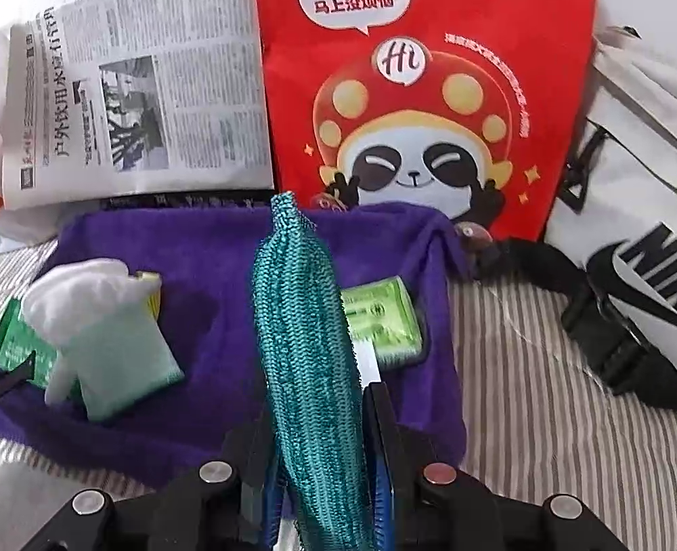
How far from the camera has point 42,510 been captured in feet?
0.610

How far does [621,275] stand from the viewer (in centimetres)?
24.6

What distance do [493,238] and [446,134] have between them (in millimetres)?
99

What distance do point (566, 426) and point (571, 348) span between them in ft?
0.214

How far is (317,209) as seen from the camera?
0.330 meters

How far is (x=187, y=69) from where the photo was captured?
28.3 cm

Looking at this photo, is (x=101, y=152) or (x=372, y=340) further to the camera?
(x=101, y=152)

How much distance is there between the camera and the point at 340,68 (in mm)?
267

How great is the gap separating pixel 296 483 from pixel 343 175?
27.0cm

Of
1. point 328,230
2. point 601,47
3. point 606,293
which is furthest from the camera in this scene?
point 328,230

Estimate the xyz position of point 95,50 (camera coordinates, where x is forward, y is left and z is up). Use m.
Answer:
(0.276, 0.207, 0.196)

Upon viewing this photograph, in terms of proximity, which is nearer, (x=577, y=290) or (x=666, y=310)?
(x=666, y=310)

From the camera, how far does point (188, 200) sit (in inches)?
14.35

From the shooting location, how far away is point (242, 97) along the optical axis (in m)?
0.294

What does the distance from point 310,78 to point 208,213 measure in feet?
0.459

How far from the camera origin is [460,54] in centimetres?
24.0

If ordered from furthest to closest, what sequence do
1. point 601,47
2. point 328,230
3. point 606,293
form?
1. point 328,230
2. point 606,293
3. point 601,47

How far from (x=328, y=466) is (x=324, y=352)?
23mm

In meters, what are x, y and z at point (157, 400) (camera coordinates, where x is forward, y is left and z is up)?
(0.246, 0.118, -0.082)

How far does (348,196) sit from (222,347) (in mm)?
152

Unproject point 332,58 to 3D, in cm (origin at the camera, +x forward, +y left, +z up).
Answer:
(26.4, 0.3, 15.1)

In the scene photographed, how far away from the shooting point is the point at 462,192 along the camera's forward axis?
30.6 centimetres

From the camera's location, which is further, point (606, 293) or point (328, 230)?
point (328, 230)
